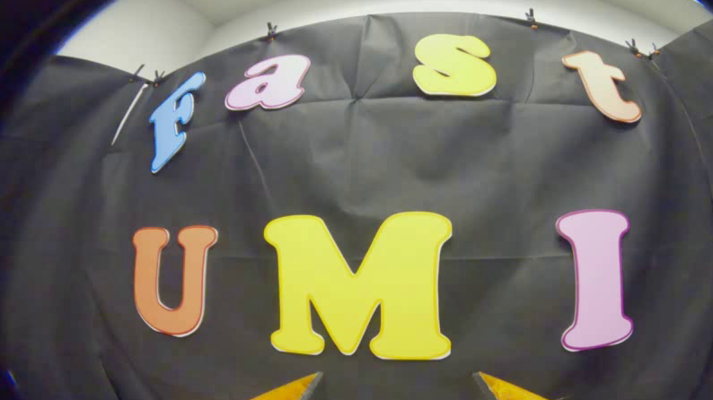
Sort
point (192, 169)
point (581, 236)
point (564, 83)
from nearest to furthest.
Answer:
point (581, 236), point (564, 83), point (192, 169)

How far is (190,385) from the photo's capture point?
0.47 meters

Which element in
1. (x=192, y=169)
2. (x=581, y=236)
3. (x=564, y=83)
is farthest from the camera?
(x=192, y=169)

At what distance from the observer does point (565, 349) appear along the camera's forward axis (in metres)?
0.35

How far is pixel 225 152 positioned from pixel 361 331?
0.54 metres

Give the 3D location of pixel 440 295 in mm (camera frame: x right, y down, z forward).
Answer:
(141, 181, 446)

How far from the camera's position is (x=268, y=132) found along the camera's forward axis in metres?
0.62

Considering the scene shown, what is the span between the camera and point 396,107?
576mm

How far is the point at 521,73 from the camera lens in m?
0.54

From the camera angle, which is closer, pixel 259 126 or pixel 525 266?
pixel 525 266

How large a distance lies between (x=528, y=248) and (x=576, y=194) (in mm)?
164

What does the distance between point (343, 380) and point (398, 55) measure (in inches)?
31.71

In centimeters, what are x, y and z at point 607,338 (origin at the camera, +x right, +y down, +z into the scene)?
(46.1, 26.6, 31.8)

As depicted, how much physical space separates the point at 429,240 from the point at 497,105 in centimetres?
36.1

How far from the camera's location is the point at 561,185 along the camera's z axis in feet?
1.47

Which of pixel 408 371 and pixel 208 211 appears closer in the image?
pixel 408 371

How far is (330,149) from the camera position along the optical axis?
0.57 metres

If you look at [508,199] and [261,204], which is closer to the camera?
[508,199]

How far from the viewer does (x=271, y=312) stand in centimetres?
50.2

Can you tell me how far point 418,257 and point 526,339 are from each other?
0.853ft

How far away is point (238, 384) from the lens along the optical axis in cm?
46.2

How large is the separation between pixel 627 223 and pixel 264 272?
727 millimetres

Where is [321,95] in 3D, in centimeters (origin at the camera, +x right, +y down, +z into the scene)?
(-8.6, -27.6, 62.3)
